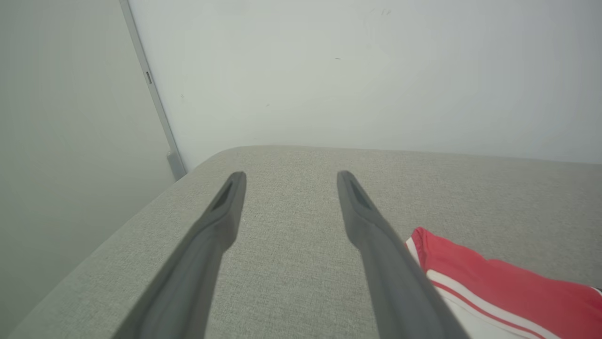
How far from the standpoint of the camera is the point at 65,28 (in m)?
0.514

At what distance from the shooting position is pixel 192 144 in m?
0.890

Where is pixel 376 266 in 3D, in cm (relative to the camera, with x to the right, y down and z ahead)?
(2.1, 3.0, 6.5)

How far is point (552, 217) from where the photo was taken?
258 mm

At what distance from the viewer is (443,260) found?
0.706 feet

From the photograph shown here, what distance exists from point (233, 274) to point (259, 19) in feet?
1.985

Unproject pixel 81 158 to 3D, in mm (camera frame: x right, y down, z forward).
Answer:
(-601, -10, 597)

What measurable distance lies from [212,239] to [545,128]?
762mm

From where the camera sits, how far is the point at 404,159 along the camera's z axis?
0.418 m

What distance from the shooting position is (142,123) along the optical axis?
0.766 m

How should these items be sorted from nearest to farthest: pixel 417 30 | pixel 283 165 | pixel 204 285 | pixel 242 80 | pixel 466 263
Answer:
1. pixel 204 285
2. pixel 466 263
3. pixel 283 165
4. pixel 417 30
5. pixel 242 80

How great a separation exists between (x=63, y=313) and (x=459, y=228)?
1.446 feet

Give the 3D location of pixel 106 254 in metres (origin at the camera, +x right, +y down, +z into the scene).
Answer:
(-0.258, 0.121, 0.290)

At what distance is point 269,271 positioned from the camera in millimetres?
236

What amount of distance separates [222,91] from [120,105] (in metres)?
0.313

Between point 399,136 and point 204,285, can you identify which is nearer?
point 204,285

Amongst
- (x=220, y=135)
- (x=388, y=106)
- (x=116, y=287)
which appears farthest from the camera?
(x=220, y=135)

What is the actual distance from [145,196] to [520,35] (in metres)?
1.147

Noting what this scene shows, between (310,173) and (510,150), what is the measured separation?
1.788ft

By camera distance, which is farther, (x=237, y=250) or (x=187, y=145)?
(x=187, y=145)

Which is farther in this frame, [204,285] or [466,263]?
[466,263]

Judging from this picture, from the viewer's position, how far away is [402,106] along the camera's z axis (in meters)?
0.589

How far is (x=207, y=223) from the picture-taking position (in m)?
0.076
